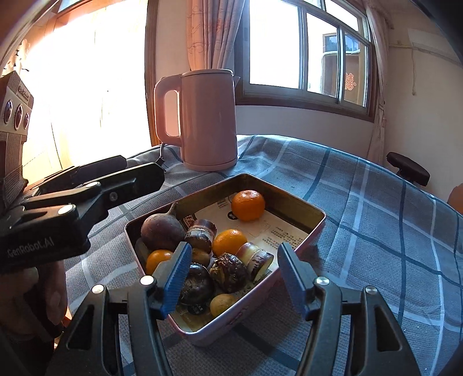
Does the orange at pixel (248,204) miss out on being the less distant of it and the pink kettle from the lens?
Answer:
no
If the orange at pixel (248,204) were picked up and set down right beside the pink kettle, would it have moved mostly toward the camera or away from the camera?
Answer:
away from the camera
